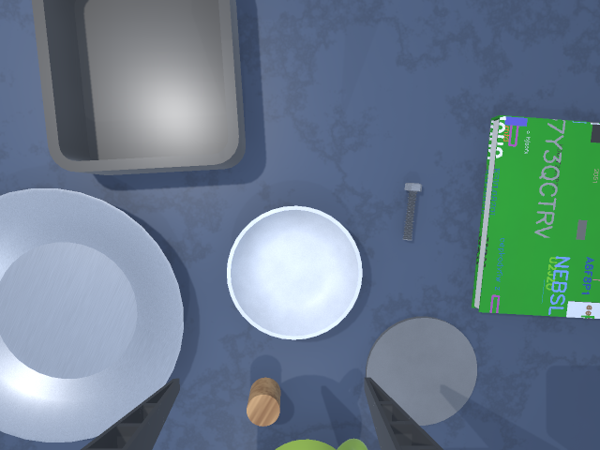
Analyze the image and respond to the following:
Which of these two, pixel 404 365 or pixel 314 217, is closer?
pixel 314 217

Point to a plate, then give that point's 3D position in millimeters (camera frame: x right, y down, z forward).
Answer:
[80, 315], at (-185, 76, 304)

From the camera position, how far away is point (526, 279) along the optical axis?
0.304 metres

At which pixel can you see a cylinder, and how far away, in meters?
[263,402], 0.291 meters

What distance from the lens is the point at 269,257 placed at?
0.305 metres

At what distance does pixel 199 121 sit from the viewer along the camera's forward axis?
0.295 meters

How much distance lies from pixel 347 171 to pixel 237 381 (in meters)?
0.206

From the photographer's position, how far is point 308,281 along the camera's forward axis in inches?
12.12

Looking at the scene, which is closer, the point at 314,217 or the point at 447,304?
the point at 314,217

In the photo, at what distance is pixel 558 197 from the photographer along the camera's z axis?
11.77 inches

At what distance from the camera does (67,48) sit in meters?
0.274

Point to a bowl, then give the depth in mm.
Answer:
(294,273), 307 mm

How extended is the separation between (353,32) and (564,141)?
0.194 meters

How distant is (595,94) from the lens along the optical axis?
0.306 m

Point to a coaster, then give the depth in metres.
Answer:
[424,367], 0.317 metres

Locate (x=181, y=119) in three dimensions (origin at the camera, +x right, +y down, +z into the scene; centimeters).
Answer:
(-9.7, -8.6, 29.5)

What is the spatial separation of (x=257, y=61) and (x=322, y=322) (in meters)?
0.220

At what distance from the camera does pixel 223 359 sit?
0.315 metres

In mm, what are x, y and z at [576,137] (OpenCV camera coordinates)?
(226, -72, 295)

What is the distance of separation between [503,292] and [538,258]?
4.1 cm

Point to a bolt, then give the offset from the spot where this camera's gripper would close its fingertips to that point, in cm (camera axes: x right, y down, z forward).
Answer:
(411, 208), offset (10.4, -8.0, 14.8)

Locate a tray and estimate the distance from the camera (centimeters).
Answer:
[141, 84], 29.2 centimeters
